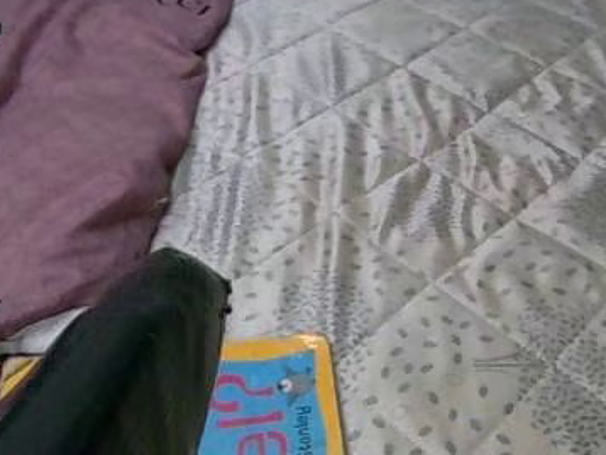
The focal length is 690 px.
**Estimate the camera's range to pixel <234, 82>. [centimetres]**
Depth: 63.7 centimetres.

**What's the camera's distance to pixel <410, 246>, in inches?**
It's 19.5 inches away.

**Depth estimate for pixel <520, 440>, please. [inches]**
Pixel <520, 440> sits about 15.2 inches away.

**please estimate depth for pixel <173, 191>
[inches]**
The depth is 21.4 inches.

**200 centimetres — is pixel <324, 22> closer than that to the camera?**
Yes

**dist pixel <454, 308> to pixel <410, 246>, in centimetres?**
Estimated: 6.3 centimetres.

